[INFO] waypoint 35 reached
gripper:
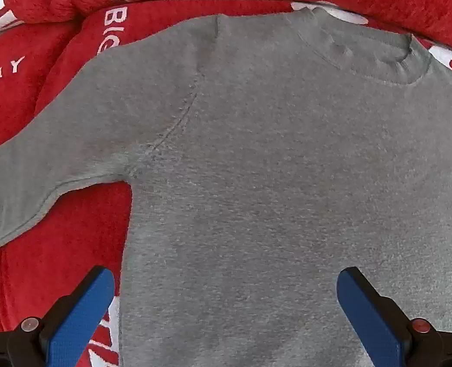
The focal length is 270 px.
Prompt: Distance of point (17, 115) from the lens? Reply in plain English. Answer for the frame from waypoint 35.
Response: In camera coordinates, point (17, 115) has a depth of 26.6 cm.

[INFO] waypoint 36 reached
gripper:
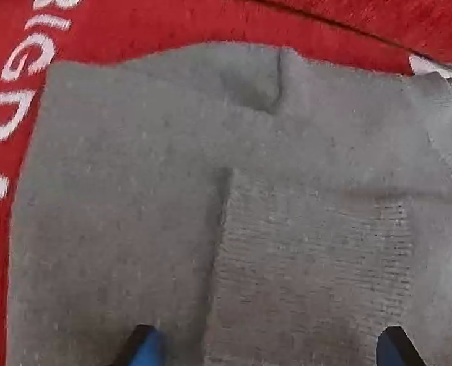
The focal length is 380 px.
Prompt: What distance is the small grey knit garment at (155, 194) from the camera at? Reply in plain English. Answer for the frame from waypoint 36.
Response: Looking through the camera, the small grey knit garment at (155, 194) is about 13.4 cm away.

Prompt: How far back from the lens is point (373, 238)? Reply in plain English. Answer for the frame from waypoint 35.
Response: Point (373, 238) appears at a camera distance of 19.0 cm.

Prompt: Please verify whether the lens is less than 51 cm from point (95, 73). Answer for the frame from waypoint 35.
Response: yes

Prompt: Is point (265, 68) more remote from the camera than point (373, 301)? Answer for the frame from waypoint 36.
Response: yes

